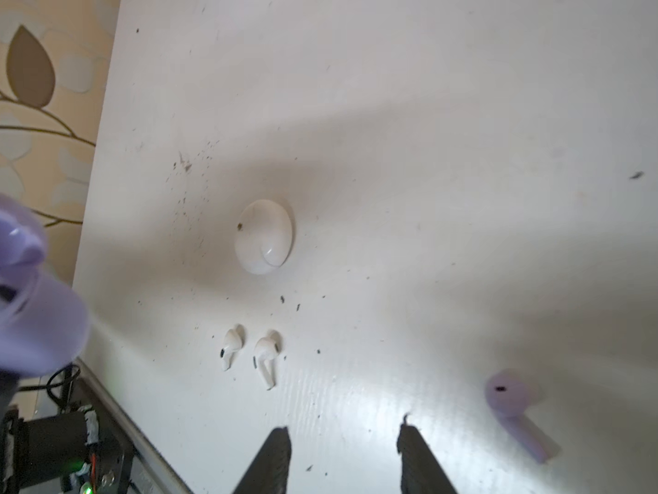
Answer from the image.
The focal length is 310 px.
[request] Question for the scene: gripper goes 0.2 meters ahead in its facing direction — is the shut white case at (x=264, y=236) still beyond it?
[reply] no
[request] Determine the vertical component, in the gripper camera image, of the shut white case's offset from the gripper's pointing line. In meters, please.
[reply] up: 0.013
[request] Would you say the shut white case is left or right of the gripper?
[reply] left
